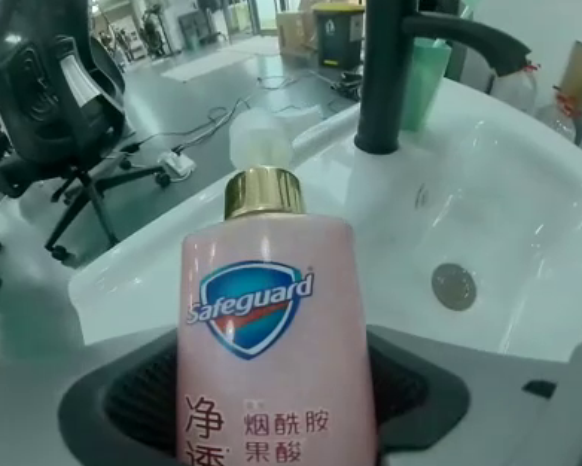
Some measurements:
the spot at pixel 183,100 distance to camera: 1736 mm
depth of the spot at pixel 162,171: 1030 mm
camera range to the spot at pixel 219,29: 3660 mm
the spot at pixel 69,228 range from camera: 924 mm
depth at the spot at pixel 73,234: 902 mm
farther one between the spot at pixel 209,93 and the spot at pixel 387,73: the spot at pixel 209,93
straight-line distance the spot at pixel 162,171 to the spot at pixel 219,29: 4952 mm
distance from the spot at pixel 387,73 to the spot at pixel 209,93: 2142 mm
